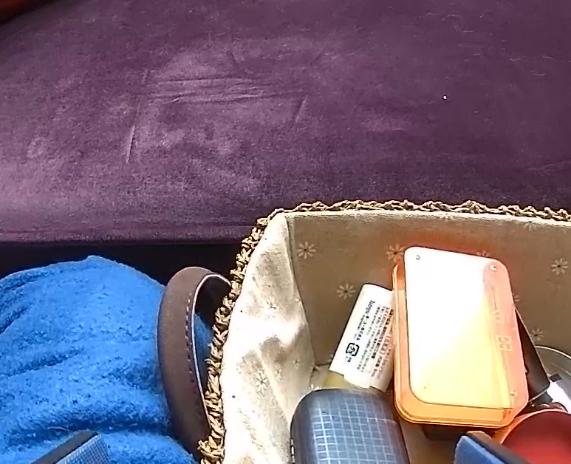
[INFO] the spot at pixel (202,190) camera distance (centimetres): 29.0
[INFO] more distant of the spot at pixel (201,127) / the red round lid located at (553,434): spot at pixel (201,127)
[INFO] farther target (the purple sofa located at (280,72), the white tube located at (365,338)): purple sofa
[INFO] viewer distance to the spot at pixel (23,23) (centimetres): 40.0
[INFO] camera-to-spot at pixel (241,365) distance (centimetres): 20.5
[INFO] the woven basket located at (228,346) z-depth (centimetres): 20.7
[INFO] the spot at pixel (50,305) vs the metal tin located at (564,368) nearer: spot at pixel (50,305)
